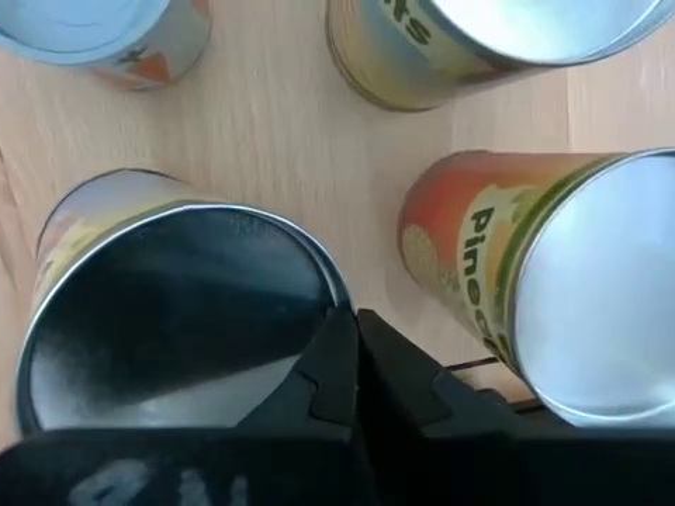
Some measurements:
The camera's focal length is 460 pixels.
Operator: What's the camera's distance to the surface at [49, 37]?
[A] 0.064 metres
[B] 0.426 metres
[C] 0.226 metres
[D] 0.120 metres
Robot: D
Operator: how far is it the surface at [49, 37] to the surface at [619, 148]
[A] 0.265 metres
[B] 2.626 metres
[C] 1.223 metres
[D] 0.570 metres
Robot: A
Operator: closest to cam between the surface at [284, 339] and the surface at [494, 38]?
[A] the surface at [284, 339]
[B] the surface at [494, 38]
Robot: B
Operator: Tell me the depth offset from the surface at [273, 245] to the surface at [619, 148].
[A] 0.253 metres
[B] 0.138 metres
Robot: B
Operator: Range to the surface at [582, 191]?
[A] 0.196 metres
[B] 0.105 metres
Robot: B
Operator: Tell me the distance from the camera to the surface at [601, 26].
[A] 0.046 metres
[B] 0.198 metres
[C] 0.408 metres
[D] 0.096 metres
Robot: D
